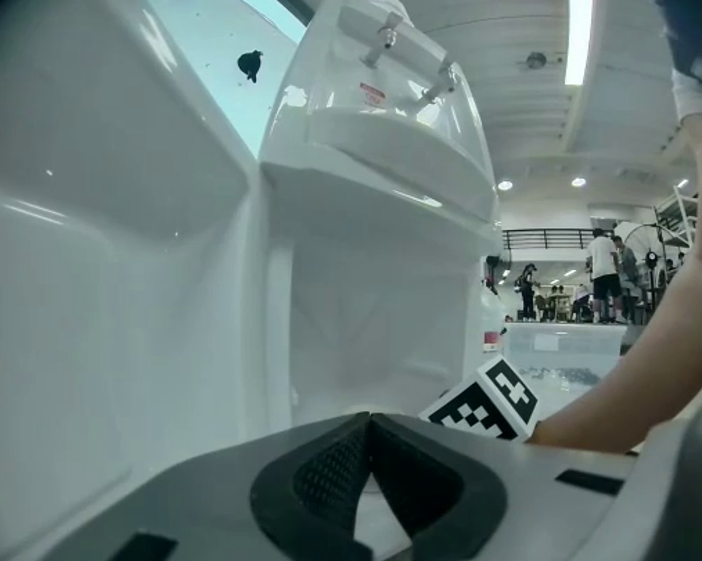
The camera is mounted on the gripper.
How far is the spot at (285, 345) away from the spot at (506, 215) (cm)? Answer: 816.7
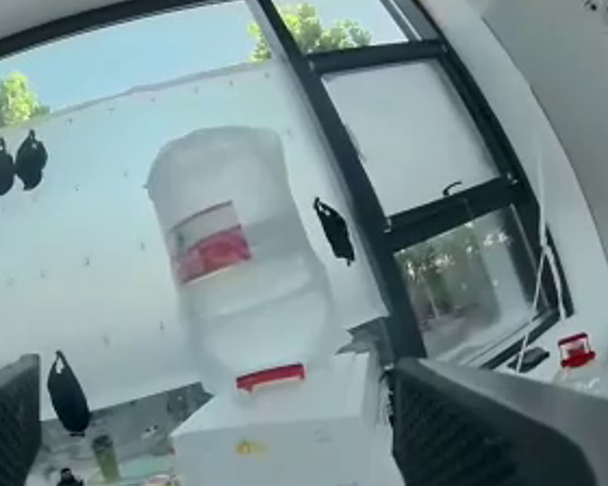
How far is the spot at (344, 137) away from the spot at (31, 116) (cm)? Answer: 144.7
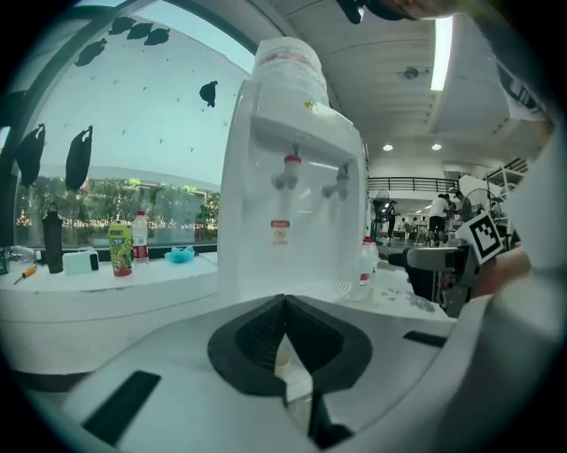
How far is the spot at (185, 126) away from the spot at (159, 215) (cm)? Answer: 55.0
